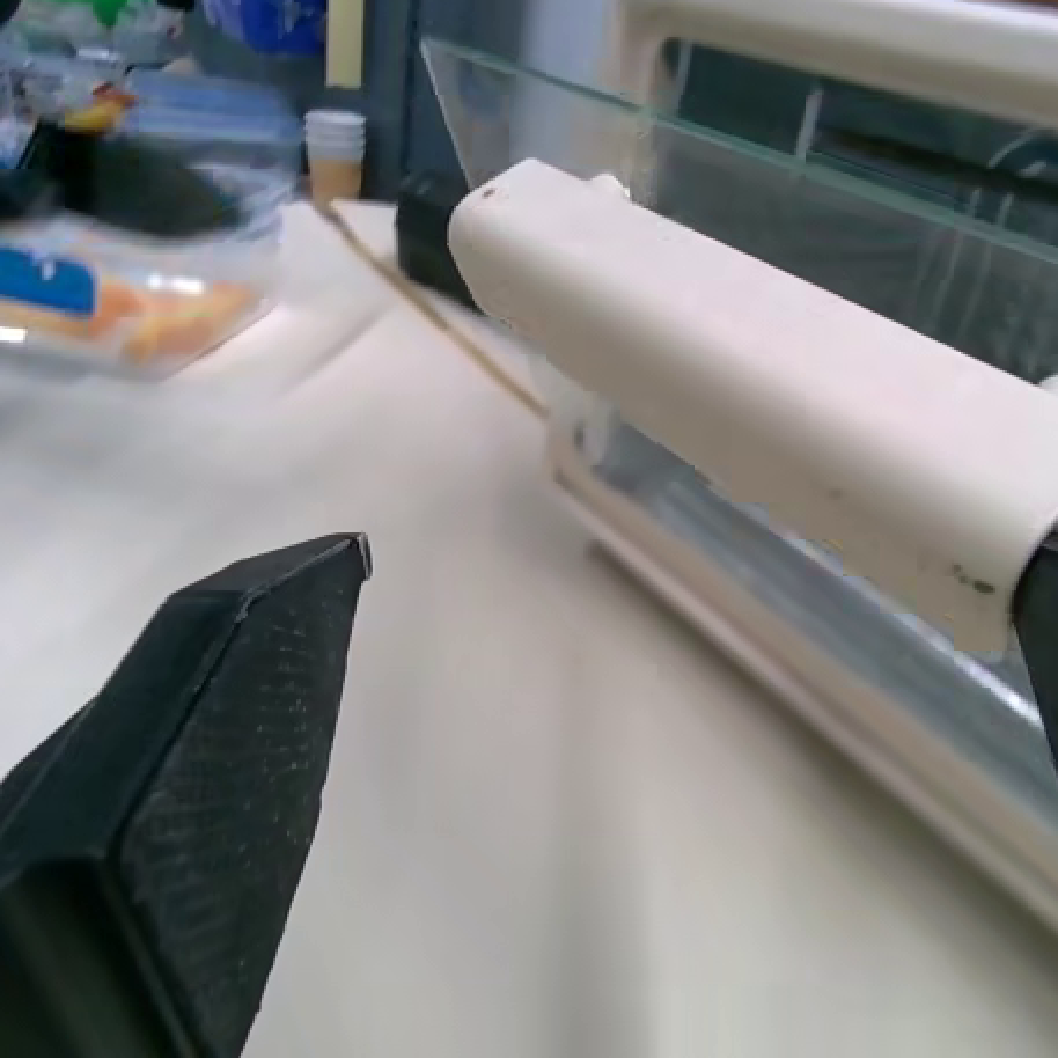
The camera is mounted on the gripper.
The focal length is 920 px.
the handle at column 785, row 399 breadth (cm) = 3.0
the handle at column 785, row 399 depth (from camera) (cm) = 11.1
